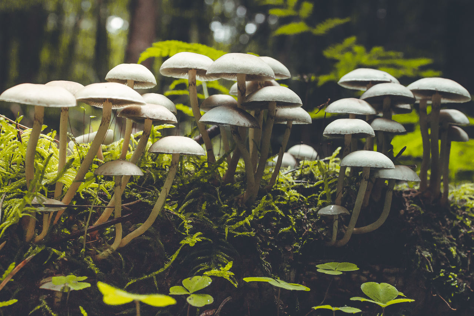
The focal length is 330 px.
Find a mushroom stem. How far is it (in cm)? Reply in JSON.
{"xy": [31, 165], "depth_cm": 14.2}
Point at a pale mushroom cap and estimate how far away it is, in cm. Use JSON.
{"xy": [240, 67], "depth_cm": 16.3}
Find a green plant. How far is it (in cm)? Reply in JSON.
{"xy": [381, 295], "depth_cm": 15.1}
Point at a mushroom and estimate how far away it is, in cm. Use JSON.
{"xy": [175, 152], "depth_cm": 14.4}
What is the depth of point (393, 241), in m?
0.210
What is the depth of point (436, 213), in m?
0.235
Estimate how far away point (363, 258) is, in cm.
20.2
